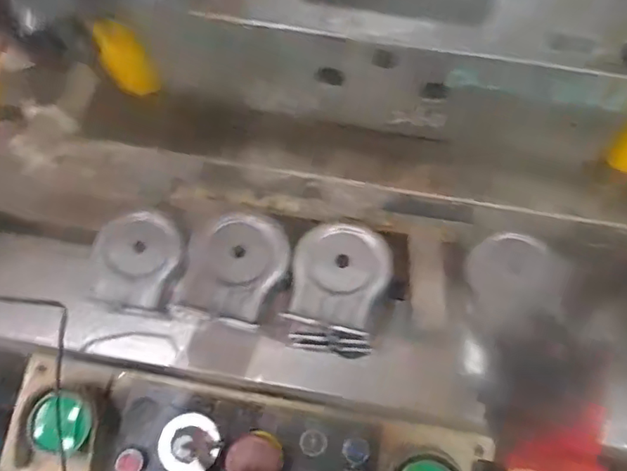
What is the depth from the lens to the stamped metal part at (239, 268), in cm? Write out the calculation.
Edge pixels: (252, 214), (221, 318)
Physical size across the view ≈ 10.8 cm
Apparent size = √((252 - 221)² + (318 - 214)²) = 109 px
Focal length ≈ 540 px
Depth = focal length × physical size / apparent size = 540 × 10.8 / 109 = 53.5 cm
